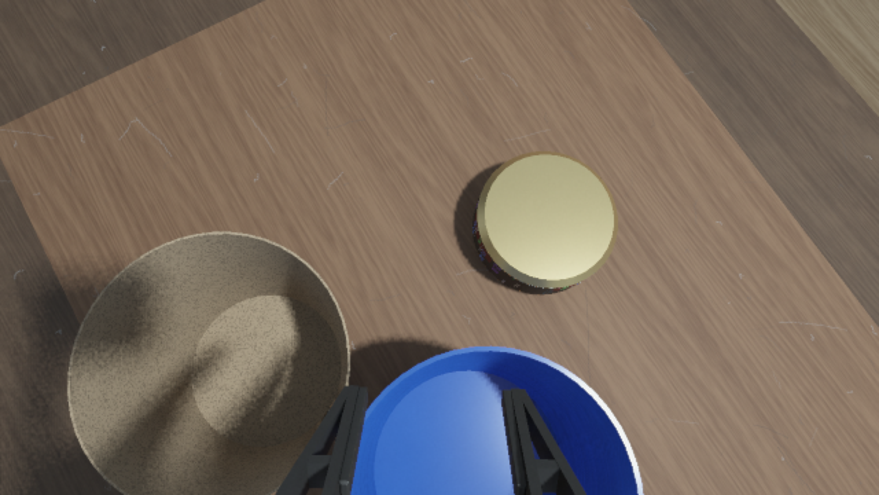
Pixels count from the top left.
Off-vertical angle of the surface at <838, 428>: 90°
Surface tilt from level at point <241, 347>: 0°
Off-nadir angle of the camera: 14°
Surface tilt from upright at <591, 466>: 5°
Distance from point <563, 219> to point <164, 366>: 24 centimetres
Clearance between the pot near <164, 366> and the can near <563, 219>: 10 centimetres
